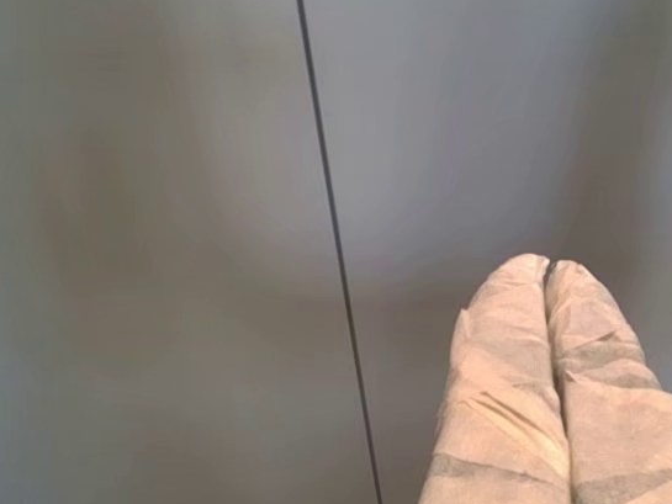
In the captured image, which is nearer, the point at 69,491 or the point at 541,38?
the point at 541,38

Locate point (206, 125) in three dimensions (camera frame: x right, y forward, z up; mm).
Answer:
(-93, 630, 92)

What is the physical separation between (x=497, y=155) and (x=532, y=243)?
0.091m

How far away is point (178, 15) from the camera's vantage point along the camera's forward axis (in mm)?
579

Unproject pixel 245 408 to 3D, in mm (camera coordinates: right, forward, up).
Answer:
(-90, 828, -157)

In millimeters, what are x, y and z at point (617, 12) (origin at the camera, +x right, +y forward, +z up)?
(197, 569, 170)

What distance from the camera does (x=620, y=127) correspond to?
62.8cm

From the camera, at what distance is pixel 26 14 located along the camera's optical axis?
1.899 ft

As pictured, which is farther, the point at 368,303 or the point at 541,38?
the point at 368,303

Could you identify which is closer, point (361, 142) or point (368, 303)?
point (361, 142)

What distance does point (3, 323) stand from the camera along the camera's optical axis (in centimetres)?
74.1

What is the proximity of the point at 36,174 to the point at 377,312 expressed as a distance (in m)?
0.295

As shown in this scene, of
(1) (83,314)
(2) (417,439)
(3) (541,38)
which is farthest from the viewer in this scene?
(2) (417,439)

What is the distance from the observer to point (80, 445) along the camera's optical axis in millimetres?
847

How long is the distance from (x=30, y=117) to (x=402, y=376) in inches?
15.53

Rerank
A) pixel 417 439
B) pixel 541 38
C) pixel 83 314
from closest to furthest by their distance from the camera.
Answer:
pixel 541 38, pixel 83 314, pixel 417 439

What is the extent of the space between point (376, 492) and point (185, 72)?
1.769 feet

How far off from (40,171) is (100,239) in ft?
0.229

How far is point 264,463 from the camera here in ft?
2.904

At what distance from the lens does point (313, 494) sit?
928mm

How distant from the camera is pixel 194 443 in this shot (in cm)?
85.7

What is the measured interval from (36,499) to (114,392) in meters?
0.192

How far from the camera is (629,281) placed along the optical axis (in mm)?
727
